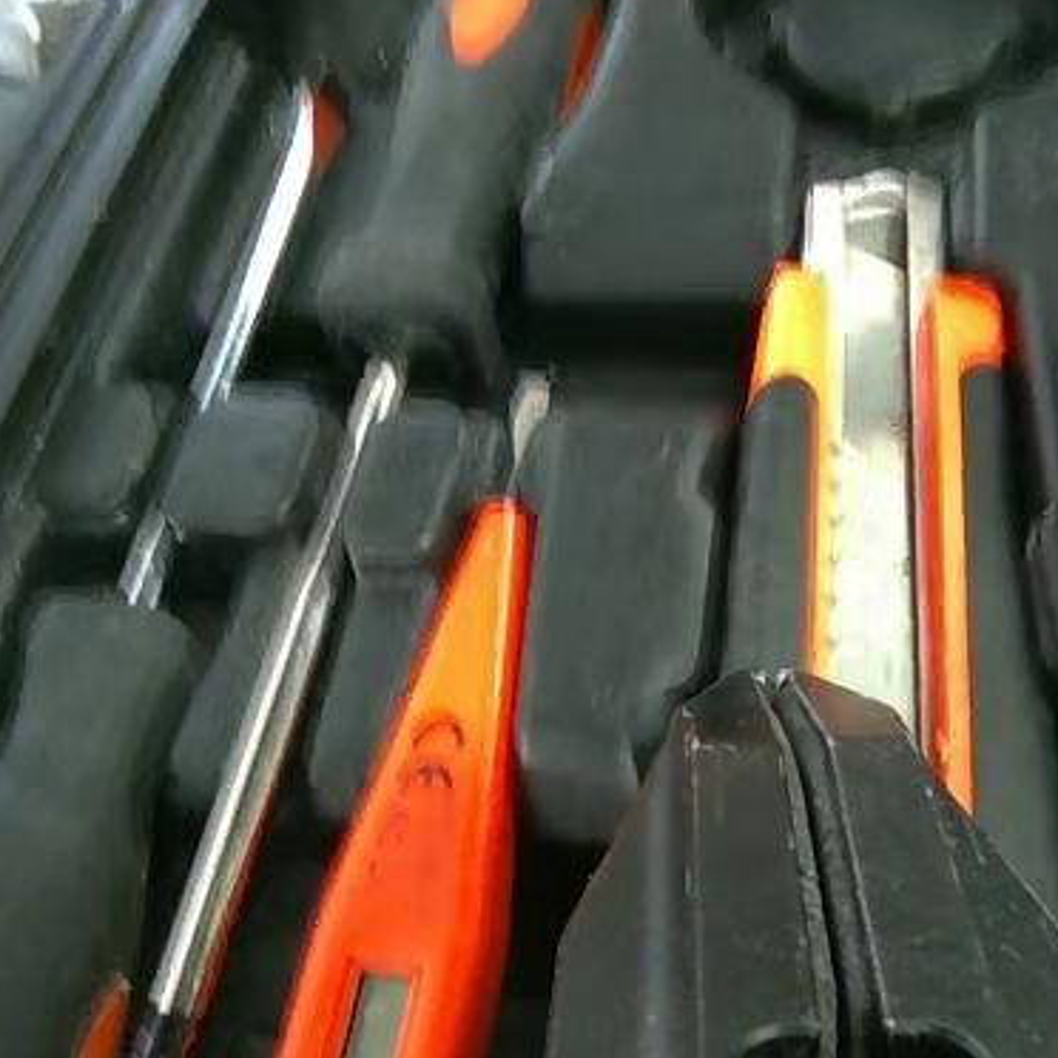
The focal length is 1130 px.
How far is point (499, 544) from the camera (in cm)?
11.7
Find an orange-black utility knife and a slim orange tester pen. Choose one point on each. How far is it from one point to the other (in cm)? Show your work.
Orange-black utility knife: pixel (868, 482), depth ≈ 11.9 cm
Slim orange tester pen: pixel (410, 939), depth ≈ 9.7 cm
Gap in the image plane ≈ 6.1 cm
Depth gap = 11.9 - 9.7 = 2.2 cm
Total distance = sqrt(gap in the image plane^2 + depth gap^2) = sqrt(6.1^2 + 2.2^2) = 6.5 cm
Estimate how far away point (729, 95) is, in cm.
14.1
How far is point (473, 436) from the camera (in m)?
0.123
